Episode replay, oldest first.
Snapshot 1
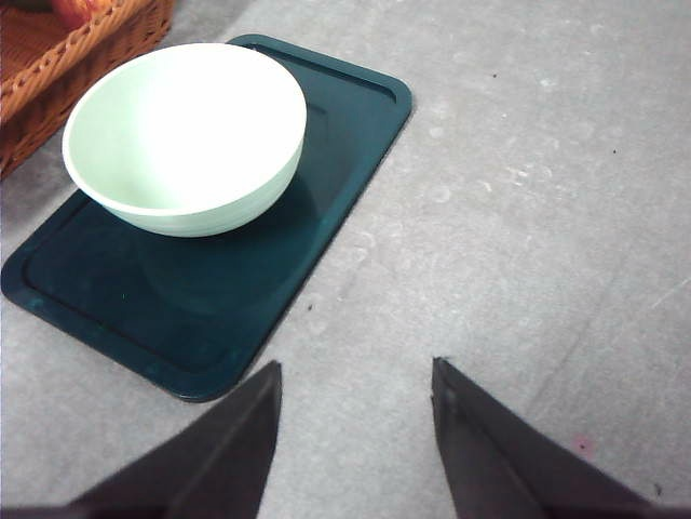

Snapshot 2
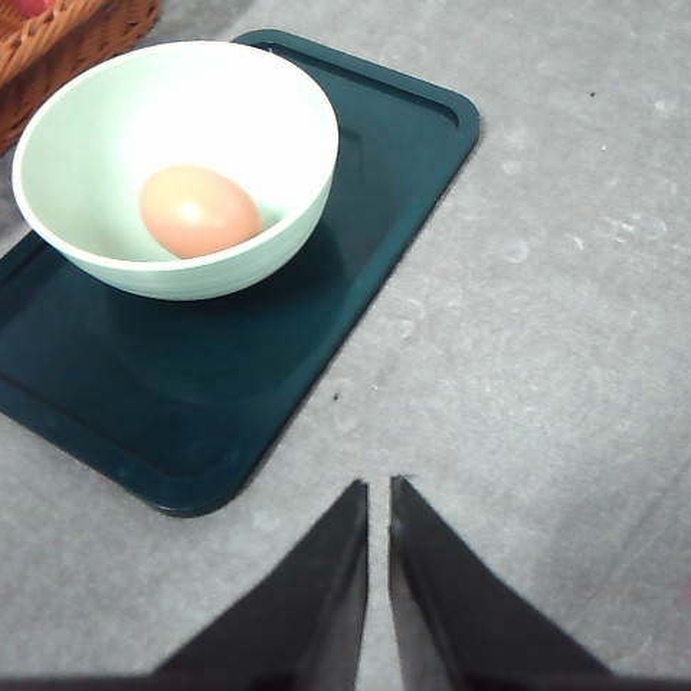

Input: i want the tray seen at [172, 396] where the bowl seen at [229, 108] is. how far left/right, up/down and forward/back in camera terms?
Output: Right 1.8 centimetres, up 13.4 centimetres, forward 3.2 centimetres
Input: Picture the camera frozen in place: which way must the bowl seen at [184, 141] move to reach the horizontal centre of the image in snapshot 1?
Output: Right
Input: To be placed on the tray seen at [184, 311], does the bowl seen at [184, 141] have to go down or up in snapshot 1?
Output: Down
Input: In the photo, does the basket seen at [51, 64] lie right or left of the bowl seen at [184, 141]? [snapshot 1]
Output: Left
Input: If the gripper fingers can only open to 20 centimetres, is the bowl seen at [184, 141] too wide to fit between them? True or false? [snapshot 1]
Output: False
